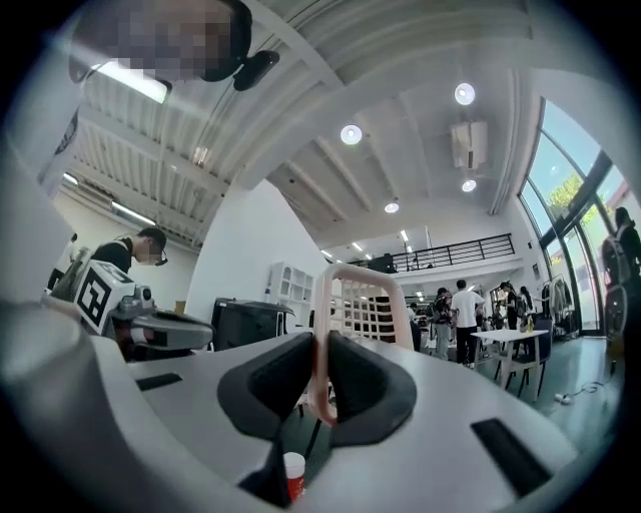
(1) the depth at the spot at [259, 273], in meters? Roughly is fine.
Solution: Around 2.45 meters
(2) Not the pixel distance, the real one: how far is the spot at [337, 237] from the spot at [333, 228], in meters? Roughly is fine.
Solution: Around 0.60 meters
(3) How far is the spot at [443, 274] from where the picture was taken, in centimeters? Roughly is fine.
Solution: Around 436 centimeters
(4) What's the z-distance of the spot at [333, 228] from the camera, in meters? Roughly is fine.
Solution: Around 7.90 meters
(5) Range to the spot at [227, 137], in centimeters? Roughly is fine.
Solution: Around 120 centimeters
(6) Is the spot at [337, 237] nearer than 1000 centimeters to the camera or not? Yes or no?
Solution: Yes
